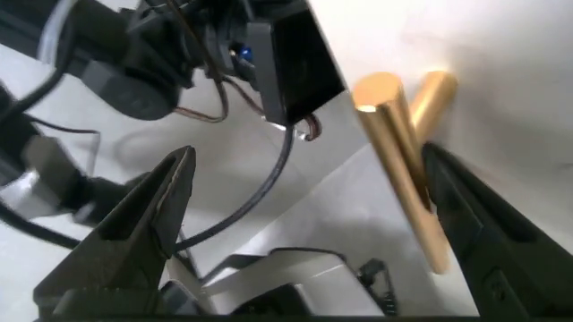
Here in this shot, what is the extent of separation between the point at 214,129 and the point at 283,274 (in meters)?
0.348

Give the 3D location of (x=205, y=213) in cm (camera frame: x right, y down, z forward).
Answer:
(-22.7, 15.0, 82.5)

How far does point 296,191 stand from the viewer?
906mm

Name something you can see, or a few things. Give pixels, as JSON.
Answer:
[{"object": "gold handle", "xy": [402, 169]}]

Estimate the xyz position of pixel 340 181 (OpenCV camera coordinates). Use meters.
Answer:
(0.166, 0.062, 0.879)

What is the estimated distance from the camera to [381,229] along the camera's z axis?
747 mm

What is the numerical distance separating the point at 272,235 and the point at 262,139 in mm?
342

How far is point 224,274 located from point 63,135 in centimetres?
43.7

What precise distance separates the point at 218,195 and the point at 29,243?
421mm

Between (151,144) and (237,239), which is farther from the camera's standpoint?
(237,239)

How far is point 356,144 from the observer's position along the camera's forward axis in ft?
2.882

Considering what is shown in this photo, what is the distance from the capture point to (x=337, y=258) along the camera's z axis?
20.70 inches

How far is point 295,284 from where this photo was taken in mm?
540

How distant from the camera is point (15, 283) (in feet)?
2.199

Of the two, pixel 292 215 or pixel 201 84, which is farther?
pixel 292 215

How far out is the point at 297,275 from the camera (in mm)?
548

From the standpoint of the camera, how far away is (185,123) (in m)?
0.635
